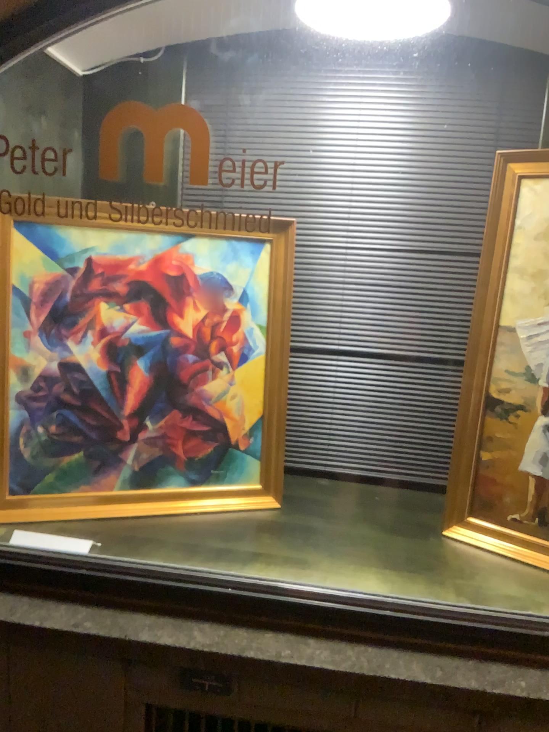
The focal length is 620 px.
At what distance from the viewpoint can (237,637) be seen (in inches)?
52.7

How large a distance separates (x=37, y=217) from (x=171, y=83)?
961 mm

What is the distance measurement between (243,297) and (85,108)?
3.10 ft

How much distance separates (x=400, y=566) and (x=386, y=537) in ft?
0.48

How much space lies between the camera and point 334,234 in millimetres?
1311

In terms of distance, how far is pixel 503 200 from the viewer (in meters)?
1.25

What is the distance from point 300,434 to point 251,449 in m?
0.17

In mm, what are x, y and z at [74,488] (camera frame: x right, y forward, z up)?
(-581, 1800, -383)

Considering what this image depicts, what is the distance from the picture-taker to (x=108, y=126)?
1330 millimetres

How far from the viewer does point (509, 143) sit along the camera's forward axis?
2021mm

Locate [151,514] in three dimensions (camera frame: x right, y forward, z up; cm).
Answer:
(-31, 156, -40)

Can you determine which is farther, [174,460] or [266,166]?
[174,460]

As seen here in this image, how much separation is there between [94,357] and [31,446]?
307 mm

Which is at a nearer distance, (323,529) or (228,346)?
(228,346)

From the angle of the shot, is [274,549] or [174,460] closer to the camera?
[274,549]

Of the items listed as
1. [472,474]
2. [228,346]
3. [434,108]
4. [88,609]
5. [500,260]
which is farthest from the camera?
[434,108]

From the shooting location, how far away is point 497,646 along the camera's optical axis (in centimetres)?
137

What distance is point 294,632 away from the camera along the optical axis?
1.37 m

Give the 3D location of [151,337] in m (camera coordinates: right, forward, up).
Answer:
(-0.34, 1.70, 0.06)

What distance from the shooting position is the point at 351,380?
71.2 inches

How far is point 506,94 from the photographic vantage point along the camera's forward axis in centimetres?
201

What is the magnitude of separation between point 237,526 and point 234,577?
1.05ft

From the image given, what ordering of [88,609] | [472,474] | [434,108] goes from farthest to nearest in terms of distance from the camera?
[434,108] → [472,474] → [88,609]
